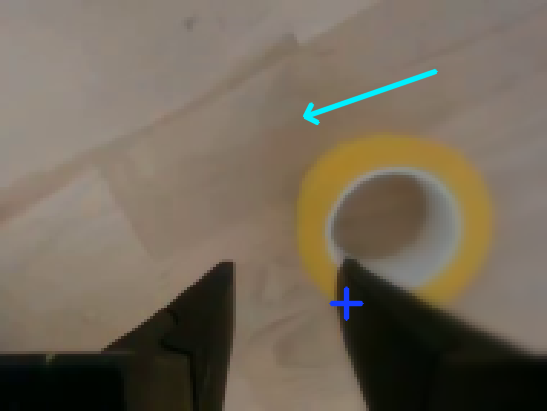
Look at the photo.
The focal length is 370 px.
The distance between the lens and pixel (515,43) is 135 millimeters.
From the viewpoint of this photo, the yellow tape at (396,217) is 151 millimeters away.
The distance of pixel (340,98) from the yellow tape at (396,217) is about 52 millimeters.
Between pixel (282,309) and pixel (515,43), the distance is 134 millimeters.
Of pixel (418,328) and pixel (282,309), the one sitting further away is pixel (282,309).
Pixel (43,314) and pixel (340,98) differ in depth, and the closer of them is pixel (340,98).
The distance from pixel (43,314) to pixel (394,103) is 182 millimeters.
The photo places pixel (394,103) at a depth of 141 millimeters.
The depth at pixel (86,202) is 155 millimeters.
